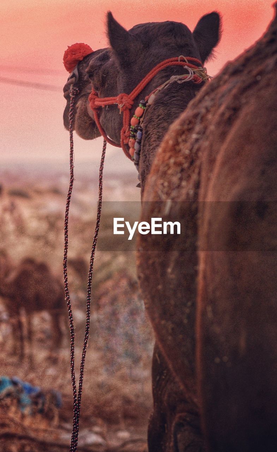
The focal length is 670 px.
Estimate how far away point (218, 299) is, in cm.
126.6
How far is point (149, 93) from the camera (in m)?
1.790
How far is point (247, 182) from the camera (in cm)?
125.9
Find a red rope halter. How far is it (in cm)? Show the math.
Location: (130, 98)
Edges: (97, 126), (196, 58)
Span in pixels = √((196 − 97)² + (126 − 58)²) = 120 px
Real span ≈ 32.3 cm
Distance from the camera = focal length × real span / span in pixels = 670 × 32.3 / 120 = 180.3 cm
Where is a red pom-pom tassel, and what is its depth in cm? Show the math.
Location: (75, 54)
Edges: (64, 65), (86, 43)
Span in pixels = √((86 − 64)² + (65 − 43)²) = 31 px
Real span ≈ 9.5 cm
Distance from the camera = focal length × real span / span in pixels = 670 × 9.5 / 31 = 205.3 cm
